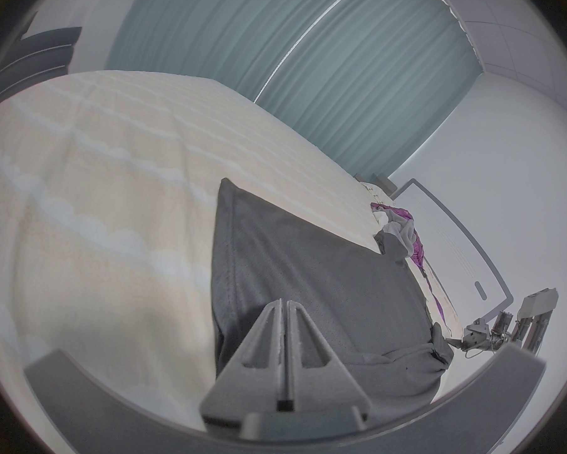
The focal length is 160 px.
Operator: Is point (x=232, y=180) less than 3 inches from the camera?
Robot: no
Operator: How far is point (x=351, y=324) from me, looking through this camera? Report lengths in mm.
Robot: 138 millimetres
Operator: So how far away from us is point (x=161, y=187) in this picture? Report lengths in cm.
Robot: 11.4 centimetres
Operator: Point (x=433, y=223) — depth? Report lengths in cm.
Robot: 113.7 centimetres
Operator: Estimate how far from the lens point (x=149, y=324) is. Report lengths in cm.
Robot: 6.1 centimetres
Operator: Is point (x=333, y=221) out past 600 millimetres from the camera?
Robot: no
